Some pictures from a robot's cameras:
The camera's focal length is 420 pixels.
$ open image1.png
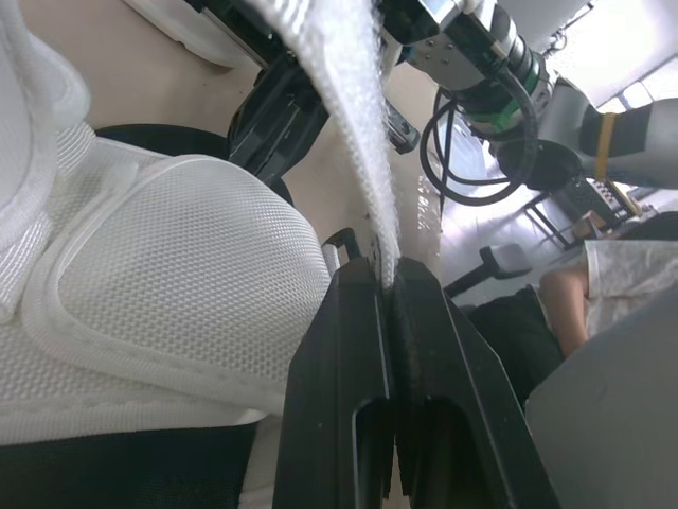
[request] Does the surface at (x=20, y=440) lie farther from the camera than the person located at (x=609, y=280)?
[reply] no
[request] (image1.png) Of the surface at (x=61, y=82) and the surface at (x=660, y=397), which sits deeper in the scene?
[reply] the surface at (x=660, y=397)
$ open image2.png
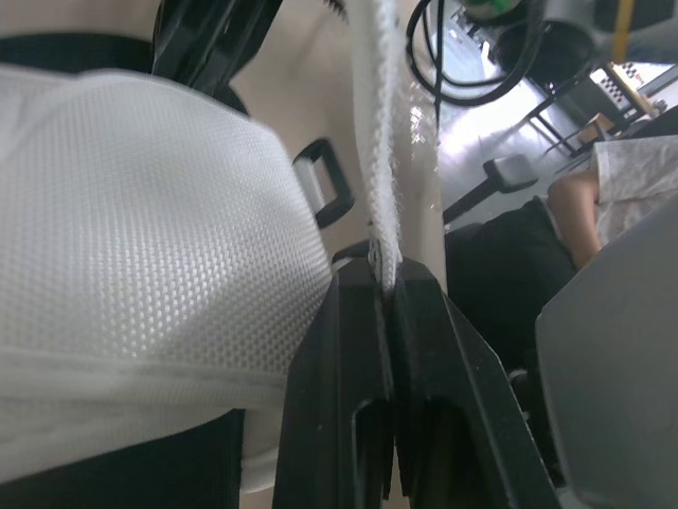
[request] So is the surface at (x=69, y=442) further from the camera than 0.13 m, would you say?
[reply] no
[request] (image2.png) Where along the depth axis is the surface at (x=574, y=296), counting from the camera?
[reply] roughly 0.260 m
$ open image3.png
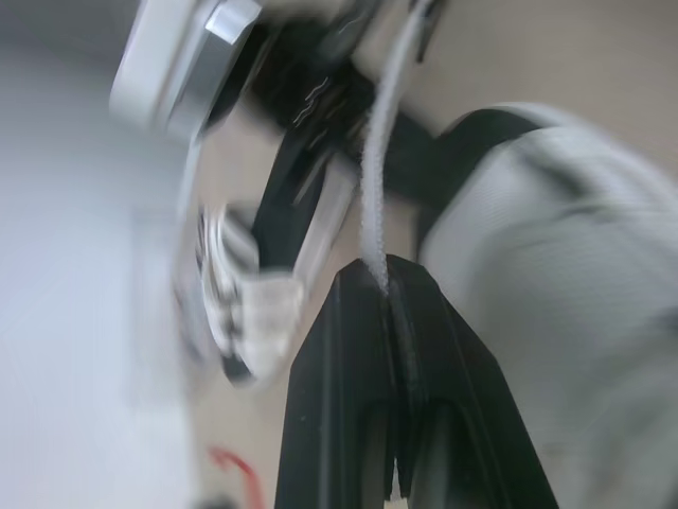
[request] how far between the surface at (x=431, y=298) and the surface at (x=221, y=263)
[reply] roughly 0.260 m
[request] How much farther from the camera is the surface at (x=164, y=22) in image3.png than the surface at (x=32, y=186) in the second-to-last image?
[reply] 0.025 m
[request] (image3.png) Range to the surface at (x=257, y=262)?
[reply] roughly 0.324 m
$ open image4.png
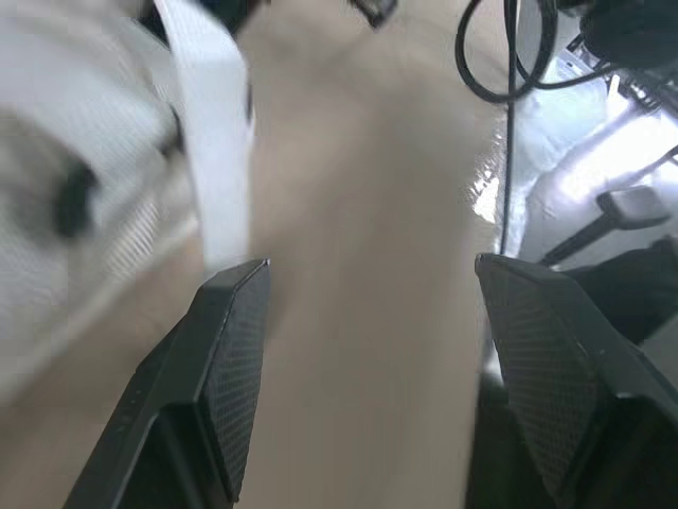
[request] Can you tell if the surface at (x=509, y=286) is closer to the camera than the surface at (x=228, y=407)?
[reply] no
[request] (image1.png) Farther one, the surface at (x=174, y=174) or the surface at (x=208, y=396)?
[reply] the surface at (x=174, y=174)
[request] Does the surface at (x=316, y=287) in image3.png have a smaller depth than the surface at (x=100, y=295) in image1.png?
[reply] no
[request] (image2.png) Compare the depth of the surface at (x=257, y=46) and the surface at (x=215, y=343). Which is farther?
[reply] the surface at (x=257, y=46)
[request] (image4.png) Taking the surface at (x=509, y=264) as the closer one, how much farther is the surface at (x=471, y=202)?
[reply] roughly 0.172 m
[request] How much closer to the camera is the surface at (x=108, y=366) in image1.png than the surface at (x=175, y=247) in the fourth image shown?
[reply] 0.070 m
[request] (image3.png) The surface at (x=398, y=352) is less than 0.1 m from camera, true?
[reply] yes
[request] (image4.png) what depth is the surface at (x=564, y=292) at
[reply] roughly 0.074 m
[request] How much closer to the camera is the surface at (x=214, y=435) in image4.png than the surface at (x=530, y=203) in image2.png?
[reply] 0.859 m
